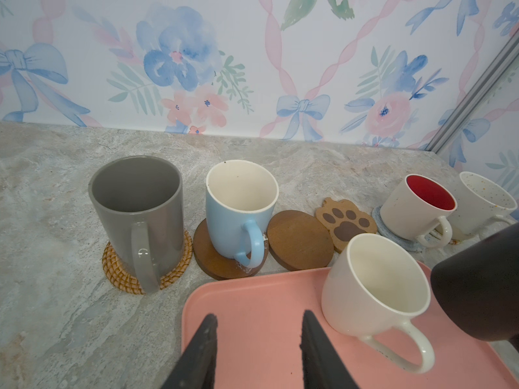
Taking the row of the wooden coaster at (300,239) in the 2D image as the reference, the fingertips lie below it.
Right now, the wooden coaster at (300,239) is 0.261 m from the gripper tips.
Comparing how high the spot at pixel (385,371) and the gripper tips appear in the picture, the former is lower.
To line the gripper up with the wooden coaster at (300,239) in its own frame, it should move 0.074 m right and 0.120 m down.
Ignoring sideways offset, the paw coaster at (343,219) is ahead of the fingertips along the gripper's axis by 0.280 m.
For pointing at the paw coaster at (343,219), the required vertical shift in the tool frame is down.
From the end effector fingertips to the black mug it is 0.243 m.
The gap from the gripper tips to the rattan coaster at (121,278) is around 0.232 m.
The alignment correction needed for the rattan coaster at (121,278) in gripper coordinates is 0.157 m left and 0.108 m down.
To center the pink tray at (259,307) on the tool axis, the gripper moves 0.007 m right and 0.144 m down.
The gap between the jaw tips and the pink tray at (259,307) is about 0.190 m.
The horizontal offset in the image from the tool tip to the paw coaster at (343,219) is 0.166 m right.
